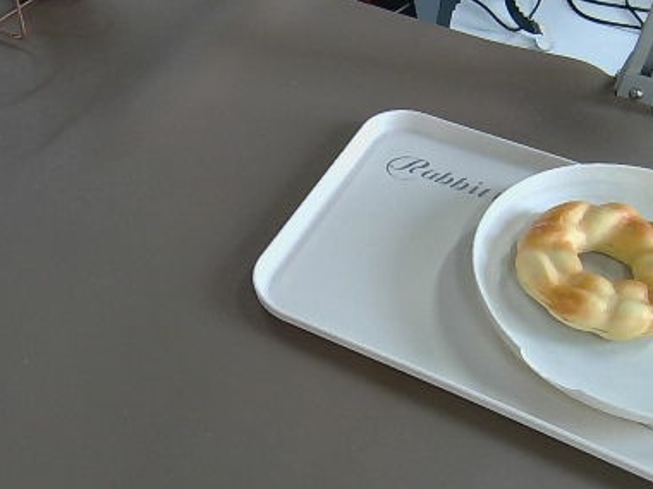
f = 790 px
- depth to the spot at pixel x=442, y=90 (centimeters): 65
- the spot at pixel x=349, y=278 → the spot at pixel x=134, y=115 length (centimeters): 23
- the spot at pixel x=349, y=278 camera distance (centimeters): 50
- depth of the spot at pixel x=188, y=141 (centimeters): 59
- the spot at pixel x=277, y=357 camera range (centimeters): 46
